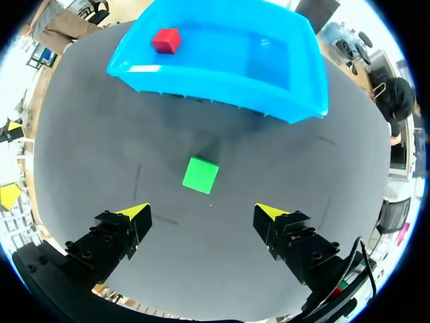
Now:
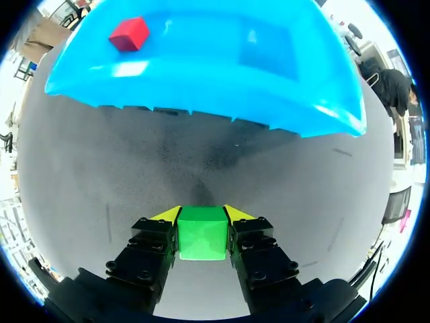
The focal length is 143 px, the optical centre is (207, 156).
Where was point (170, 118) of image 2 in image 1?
[197, 104]
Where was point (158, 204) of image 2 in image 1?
[182, 165]
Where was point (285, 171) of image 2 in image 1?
[277, 148]
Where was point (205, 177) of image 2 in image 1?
[219, 146]
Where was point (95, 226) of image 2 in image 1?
[121, 188]
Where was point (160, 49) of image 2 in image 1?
[190, 55]
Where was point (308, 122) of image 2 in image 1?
[288, 109]
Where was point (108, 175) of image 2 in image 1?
[143, 143]
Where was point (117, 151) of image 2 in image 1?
[154, 125]
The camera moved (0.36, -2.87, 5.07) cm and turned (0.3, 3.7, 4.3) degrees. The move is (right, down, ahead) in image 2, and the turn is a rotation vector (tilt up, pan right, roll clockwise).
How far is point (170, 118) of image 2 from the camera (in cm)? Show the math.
Same point in image 1: (197, 104)
Lens distortion: small
Corrected for the turn = (197, 104) rotated by (-0.3, -3.7, -4.3) degrees = (184, 106)
Shift in x = 184 - 170 = 14 px
Pixels from centre = 184 - 207 = -23 px
Depth = (focal length · move right - pixels from centre · move ahead) / shift = (143 · 0.36 - (-23) · 5.07) / 14 = (51.48 - (-116.61)) / 14 = 168.09 / 14 = 12.0 cm
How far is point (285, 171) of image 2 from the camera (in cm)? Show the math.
Same point in image 1: (277, 148)
Lens distortion: too large to triangulate
Depth ≈ 11.6 cm
